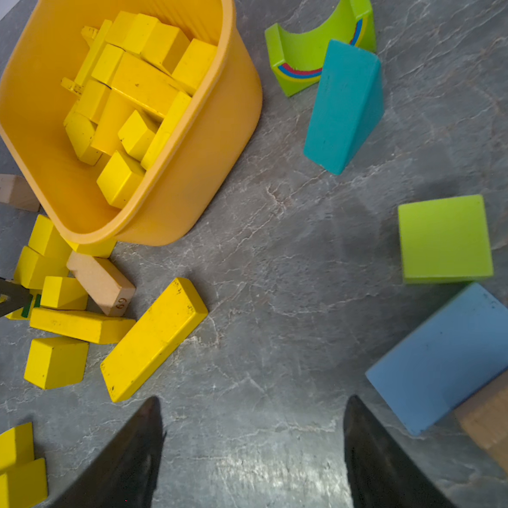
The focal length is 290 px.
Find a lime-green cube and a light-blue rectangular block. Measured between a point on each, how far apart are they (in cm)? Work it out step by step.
Lime-green cube: pixel (443, 226), depth ≈ 11.6 cm
Light-blue rectangular block: pixel (472, 339), depth ≈ 11.7 cm
Offset in the image plane ≈ 4.4 cm
Depth offset = 11.7 - 11.6 = 0.1 cm
Straight-line distance = √(offset in the image plane² + depth offset²) = √(4.4² + 0.1²) = 4.4 cm
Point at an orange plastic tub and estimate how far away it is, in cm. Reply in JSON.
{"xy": [185, 176], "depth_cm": 16.7}
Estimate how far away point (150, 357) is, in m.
0.19
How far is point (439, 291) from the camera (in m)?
0.14
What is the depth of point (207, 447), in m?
0.18
